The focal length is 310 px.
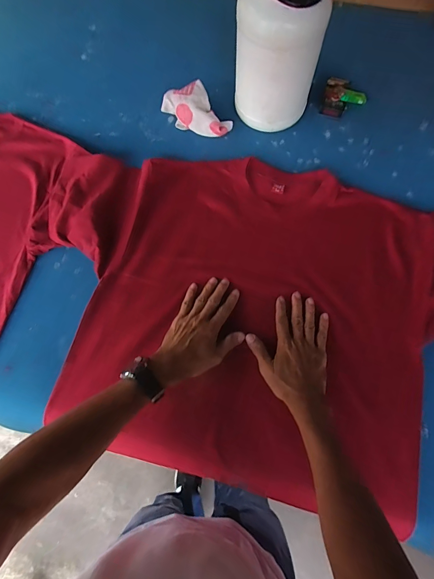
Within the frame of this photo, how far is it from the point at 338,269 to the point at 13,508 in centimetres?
55.4

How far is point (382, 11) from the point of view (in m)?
0.76

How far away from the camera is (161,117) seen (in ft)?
2.29

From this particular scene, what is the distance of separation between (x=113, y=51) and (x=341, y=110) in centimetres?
57.0

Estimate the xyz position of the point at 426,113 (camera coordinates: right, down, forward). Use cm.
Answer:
(46.1, -38.9, 68.9)

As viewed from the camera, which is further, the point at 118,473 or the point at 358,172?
the point at 118,473

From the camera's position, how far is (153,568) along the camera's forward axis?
1.075ft

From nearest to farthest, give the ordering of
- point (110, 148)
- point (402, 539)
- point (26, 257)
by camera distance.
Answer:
point (402, 539)
point (26, 257)
point (110, 148)

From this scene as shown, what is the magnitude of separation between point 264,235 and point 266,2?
0.35 m

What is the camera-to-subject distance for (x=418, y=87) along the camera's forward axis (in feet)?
2.32

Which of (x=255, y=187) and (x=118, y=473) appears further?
(x=118, y=473)

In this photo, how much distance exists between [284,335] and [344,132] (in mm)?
469

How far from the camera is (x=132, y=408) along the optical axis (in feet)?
1.37

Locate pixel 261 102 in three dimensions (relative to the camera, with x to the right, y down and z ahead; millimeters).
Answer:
(86, -363, 607)

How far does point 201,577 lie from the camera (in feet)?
1.06

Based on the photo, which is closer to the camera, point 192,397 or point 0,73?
point 192,397

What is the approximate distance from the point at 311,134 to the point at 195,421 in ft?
2.03

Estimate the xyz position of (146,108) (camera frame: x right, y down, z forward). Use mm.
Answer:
(-159, -410, 705)

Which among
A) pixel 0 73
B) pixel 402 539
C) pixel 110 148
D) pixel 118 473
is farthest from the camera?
pixel 118 473

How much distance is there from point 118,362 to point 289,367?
28.3 cm

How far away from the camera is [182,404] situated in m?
0.51

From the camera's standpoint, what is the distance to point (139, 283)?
0.58 m

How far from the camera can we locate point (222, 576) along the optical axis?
330 millimetres
